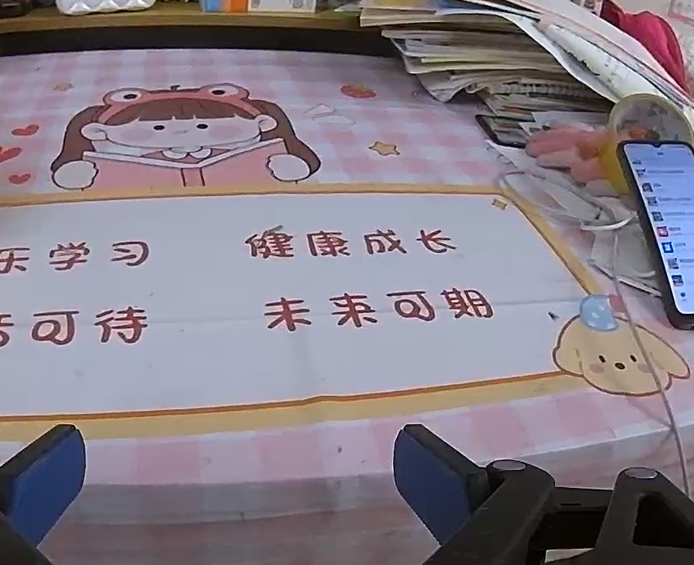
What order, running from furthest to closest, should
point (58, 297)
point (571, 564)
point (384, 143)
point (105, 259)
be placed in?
point (384, 143)
point (105, 259)
point (58, 297)
point (571, 564)

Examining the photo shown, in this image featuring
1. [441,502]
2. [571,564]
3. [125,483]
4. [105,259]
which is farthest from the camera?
[105,259]

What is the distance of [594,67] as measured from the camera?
0.531 metres

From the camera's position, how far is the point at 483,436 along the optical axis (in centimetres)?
28.0

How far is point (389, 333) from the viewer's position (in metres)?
0.326

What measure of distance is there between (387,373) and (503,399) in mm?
62

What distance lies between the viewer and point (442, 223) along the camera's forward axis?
0.427 m

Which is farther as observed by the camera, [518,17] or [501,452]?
[518,17]

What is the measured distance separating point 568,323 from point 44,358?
0.299 meters

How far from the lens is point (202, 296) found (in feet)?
1.068

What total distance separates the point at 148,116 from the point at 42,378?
0.313 meters

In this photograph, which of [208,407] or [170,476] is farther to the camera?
[208,407]

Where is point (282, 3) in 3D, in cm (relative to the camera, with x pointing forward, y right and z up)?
(70.6, -7.0, 35.1)

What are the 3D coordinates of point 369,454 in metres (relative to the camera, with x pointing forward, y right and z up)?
(0.261, 0.011, -0.076)

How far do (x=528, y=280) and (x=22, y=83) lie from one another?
0.525 metres

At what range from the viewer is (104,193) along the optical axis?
395 mm

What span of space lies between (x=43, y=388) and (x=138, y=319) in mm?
65

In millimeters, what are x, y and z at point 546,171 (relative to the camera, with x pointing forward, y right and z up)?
(533, 186, 101)

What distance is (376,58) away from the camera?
0.731 metres

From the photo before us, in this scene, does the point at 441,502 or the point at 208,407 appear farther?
the point at 208,407

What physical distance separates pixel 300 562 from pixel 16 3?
72.7cm

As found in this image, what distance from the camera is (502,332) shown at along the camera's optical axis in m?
0.341

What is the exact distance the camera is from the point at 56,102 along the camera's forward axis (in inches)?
20.28
